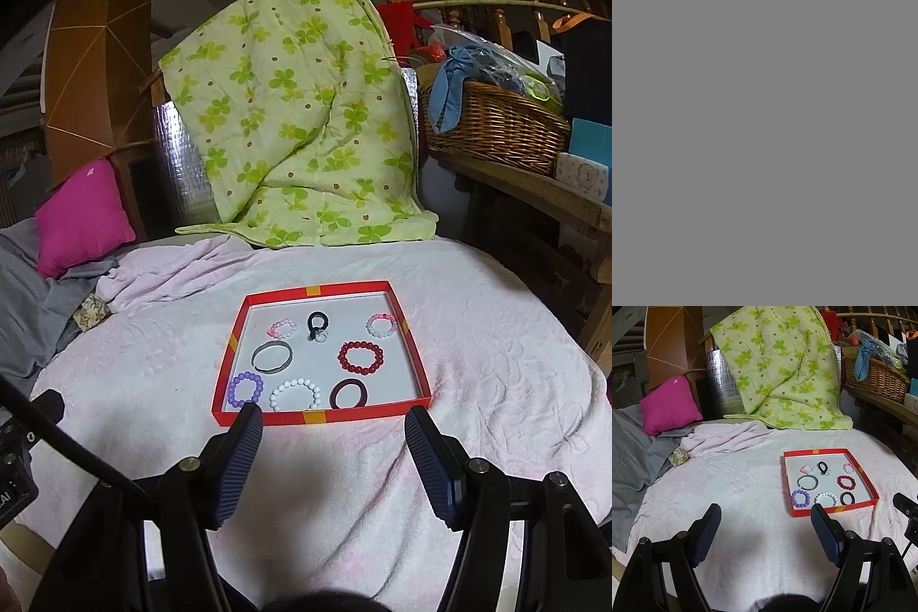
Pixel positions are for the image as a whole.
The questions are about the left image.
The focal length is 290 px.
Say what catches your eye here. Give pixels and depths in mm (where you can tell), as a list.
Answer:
- red tray (320,417): 312 mm
- pink blanket (490,356): 368 mm
- green bangle (272,356)
- dark hair tie (349,395)
- stretchy purple bracelet (245,388)

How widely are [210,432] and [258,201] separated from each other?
32.54 inches

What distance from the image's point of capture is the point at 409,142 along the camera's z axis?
851mm

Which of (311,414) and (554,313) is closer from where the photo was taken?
(311,414)

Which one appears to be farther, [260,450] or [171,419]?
[171,419]

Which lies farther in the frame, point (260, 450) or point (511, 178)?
point (511, 178)

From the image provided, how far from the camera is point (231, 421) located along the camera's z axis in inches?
12.98

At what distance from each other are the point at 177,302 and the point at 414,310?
0.523 meters

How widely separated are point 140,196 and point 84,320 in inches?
21.94

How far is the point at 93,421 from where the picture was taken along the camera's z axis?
35.9 centimetres

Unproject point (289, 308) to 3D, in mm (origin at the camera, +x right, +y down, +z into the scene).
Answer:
(-30, 5, 521)

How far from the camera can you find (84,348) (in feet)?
1.803

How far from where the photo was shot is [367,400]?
33.8 cm

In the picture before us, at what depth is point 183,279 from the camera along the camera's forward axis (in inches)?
26.98

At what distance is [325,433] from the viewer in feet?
1.016

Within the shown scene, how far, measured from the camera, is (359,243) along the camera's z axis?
2.510 feet

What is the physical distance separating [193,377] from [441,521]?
392mm

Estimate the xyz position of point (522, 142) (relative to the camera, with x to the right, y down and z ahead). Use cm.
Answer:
(52.0, -42.9, 48.2)
